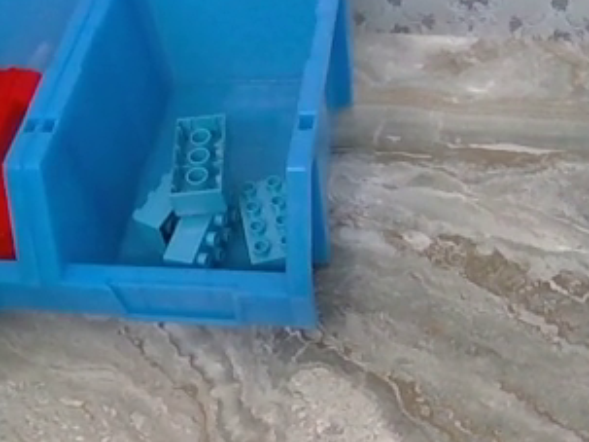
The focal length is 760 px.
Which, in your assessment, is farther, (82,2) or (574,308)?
(82,2)

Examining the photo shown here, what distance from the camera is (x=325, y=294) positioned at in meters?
0.455

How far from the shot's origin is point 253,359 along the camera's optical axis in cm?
43.2

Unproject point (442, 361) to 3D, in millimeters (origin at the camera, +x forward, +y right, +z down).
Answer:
(418, 80, 77)

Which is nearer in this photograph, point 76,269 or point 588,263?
point 76,269

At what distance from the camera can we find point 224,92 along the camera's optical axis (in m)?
0.573

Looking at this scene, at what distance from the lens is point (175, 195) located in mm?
444

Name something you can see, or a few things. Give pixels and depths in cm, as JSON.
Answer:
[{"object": "bright blue tray", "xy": [173, 291], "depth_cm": 40.5}]

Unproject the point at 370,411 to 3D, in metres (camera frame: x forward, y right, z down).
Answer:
(0.403, 0.040, 0.102)

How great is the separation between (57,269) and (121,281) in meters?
0.037

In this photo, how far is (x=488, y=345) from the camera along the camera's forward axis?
1.382 feet

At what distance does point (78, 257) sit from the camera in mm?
433

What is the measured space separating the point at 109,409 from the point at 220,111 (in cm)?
23.9

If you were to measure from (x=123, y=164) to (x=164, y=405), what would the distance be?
0.549ft

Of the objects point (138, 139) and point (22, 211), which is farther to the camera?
point (138, 139)

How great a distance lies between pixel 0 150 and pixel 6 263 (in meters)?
0.162

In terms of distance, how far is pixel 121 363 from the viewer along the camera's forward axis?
17.30 inches

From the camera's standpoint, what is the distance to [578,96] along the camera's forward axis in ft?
1.755
